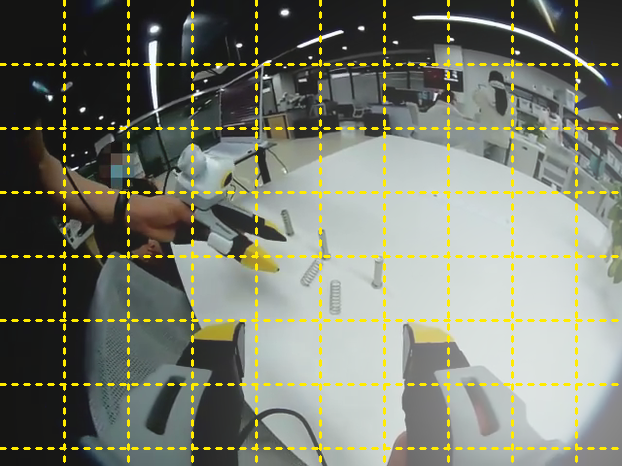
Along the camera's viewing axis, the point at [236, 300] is 311 millimeters out.
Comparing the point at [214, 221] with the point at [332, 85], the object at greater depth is the point at [332, 85].
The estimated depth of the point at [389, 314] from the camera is 259 millimeters.
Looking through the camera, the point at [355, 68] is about 4132 millimeters away.
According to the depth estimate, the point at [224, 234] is 239 millimeters from the camera.
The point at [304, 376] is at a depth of 207 millimeters.
